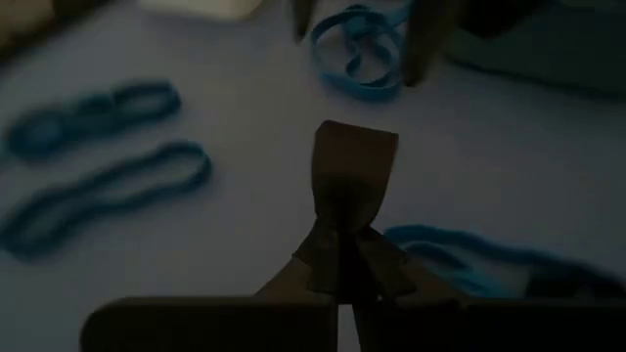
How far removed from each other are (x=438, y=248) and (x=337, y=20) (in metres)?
0.28

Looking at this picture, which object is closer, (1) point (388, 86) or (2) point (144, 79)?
(1) point (388, 86)

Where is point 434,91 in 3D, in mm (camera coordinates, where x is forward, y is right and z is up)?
(307, 116, 85)

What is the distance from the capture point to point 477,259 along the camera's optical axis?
0.20 meters

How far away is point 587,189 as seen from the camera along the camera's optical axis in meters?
0.23

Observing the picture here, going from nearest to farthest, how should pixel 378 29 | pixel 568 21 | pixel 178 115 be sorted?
pixel 568 21 < pixel 178 115 < pixel 378 29

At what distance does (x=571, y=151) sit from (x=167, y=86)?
370mm

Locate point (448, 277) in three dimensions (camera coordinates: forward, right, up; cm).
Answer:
(19.0, 8.0, -5.9)

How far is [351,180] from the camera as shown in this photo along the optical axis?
0.346 feet

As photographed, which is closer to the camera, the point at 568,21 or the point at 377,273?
the point at 377,273

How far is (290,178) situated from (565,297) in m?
0.19

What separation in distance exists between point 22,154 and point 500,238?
1.332 feet

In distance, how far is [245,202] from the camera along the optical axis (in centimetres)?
24.2

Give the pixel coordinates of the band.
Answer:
(354, 155)

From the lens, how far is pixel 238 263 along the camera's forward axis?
0.21m

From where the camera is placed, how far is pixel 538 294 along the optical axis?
7.20 inches

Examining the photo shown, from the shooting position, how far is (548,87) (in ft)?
0.98

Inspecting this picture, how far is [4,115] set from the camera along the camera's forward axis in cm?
32.9
